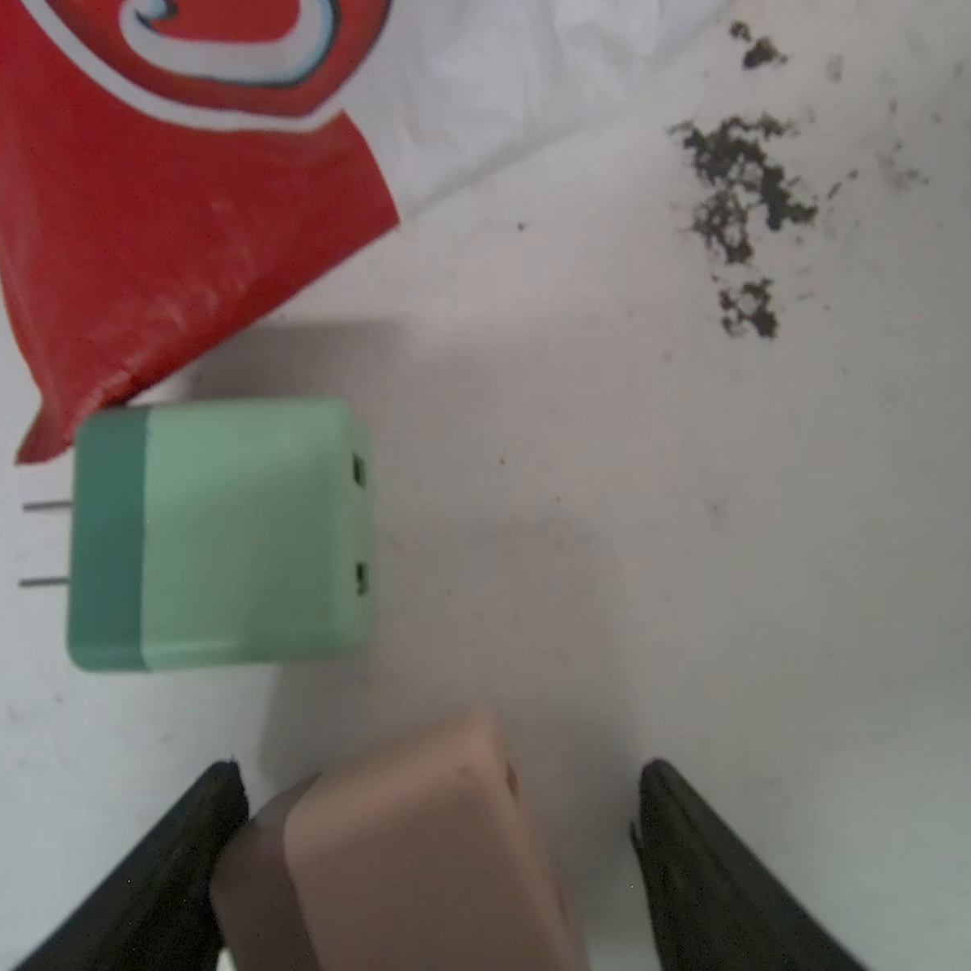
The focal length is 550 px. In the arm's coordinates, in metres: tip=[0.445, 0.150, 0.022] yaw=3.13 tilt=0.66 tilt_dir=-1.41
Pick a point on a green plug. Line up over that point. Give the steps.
Green plug: at (218, 535)
Going straight down, the gripper lands at: (442, 772)
Error right in the image ≈ -0.031 m
Error up in the image ≈ 0.040 m
Image right, in the arm's axes = (cos(yaw), sin(yaw)) = (cos(3.13), sin(3.13)) = (-1.000, 0.012)
Image up, in the arm's axes = (-sin(yaw), cos(yaw)) = (-0.012, -1.000)
Move = error right × image right + error up × image up = -0.031 × (-1.000, 0.012) + 0.040 × (-0.012, -1.000) = (0.031, -0.040) m
Target = tip + move = (0.445, 0.150) + (0.031, -0.040) = (0.476, 0.110) m
Length of the move = √(0.031² + (-0.040)²) = 0.051 m
Lined up already (within 0.02 m)? 0.051 ≥ 0.02, so no
